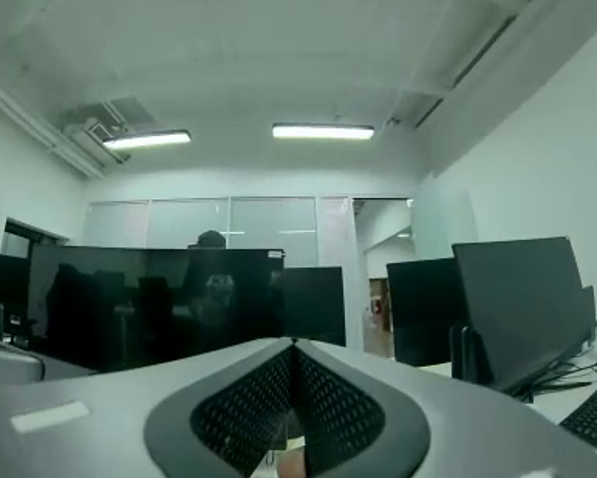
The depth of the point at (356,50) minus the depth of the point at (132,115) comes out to -0.67m.
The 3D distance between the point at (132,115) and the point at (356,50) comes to 3.25m.
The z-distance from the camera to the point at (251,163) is 3.16m.
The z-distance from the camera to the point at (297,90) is 2.74m.
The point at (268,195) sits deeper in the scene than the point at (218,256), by 2.69m.
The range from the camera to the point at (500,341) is 0.40m.
